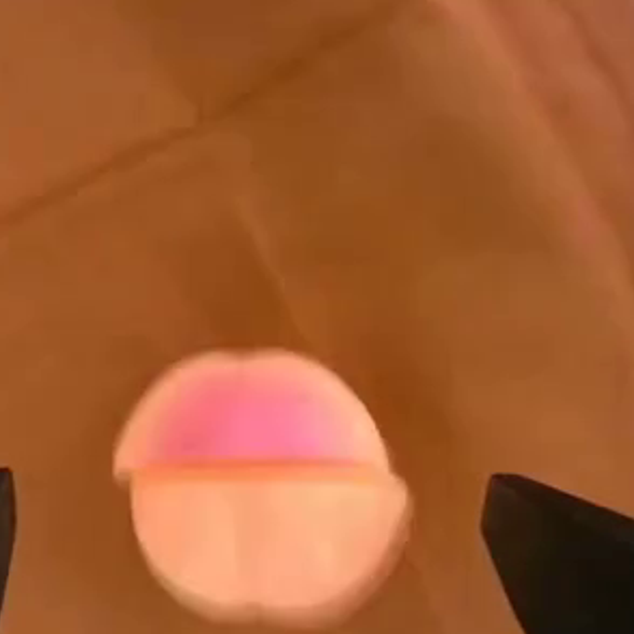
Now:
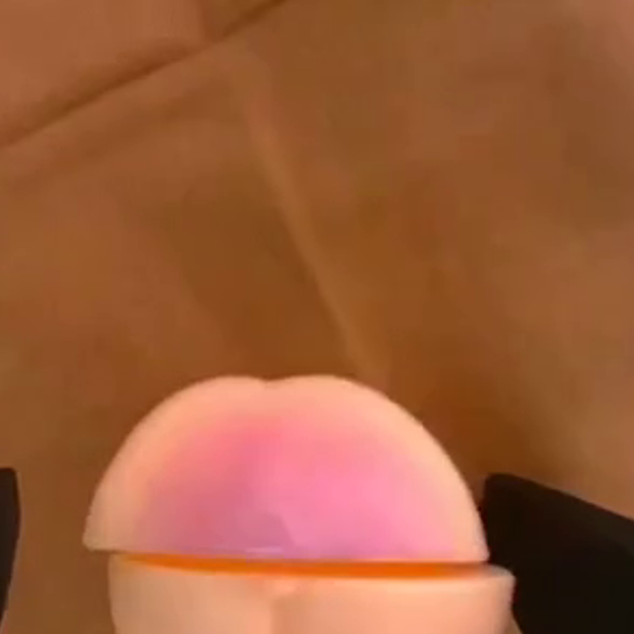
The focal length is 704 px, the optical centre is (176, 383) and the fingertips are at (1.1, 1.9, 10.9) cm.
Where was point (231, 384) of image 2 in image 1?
[215, 355]
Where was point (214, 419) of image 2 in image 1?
[203, 379]
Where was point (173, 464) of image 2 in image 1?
[174, 406]
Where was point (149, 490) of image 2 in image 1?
[158, 430]
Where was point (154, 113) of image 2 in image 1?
[164, 175]
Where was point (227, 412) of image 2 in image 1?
[212, 374]
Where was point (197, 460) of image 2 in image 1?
[190, 403]
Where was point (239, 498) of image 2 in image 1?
[217, 425]
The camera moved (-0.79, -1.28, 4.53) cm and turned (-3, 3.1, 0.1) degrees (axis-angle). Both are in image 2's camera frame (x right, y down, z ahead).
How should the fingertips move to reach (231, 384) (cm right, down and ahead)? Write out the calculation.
In image 1: (215, 355)
Lens distortion: small
Corrected for the turn = (215, 355) rotated by (3, -3.1, -0.1) degrees = (177, 318)
Disparity in y = 318 - 384 = -66 px
Pixels from centre = 318 - 383 = -65 px
Depth = (focal length * move down - pixels from centre * move ahead) / disparity = (704 * (-1.28) - (-65) * 4.53) / (-66) = (-901.12 - (-294.45)) / (-66) = -606.67 / (-66) = 9.2 cm
Right of the camera = (x - centre x) * depth / focal length = (231 - 176) * 9.2 / 704 = 0.7 cm
Down from the camera = (y - centre y) * depth / focal length = (384 - 383) * 9.2 / 704 = 0.0 cm
From the fingertips = (right, down, depth) - fingertips = (0.7, 0.0, 9.2) - (1.1, 1.9, 10.9) = (-0.4, -1.9, -1.7) cm
Between the fingers? no
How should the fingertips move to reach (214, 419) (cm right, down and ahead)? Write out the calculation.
In image 1: (203, 379)
Lens distortion: small
Corrected for the turn = (203, 379) rotated by (3, -3.1, -0.1) degrees = (165, 342)
Disparity in y = 342 - 419 = -77 px
Pixels from centre = 342 - 383 = -41 px
Depth = (focal length * move down - pixels from centre * move ahead) / disparity = (704 * (-1.28) - (-41) * 4.53) / (-77) = (-901.12 - (-185.73)) / (-77) = -715.39 / (-77) = 9.3 cm
Right of the camera = (x - centre x) * depth / focal length = (214 - 176) * 9.3 / 704 = 0.5 cm
Down from the camera = (y - centre y) * depth / focal length = (419 - 383) * 9.3 / 704 = 0.5 cm
From the fingertips = (right, down, depth) - fingertips = (0.5, 0.5, 9.3) - (1.1, 1.9, 10.9) = (-0.6, -1.4, -1.6) cm
Between the fingers? no
